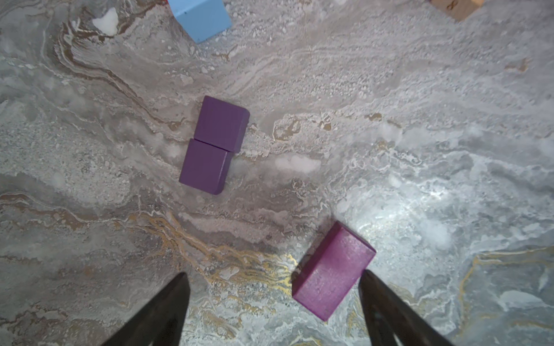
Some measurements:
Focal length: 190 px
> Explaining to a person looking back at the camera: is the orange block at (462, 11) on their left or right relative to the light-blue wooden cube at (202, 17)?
left
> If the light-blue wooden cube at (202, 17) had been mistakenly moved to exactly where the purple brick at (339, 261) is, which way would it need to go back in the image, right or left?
left
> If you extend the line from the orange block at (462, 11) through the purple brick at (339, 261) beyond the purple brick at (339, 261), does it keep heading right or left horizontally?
left
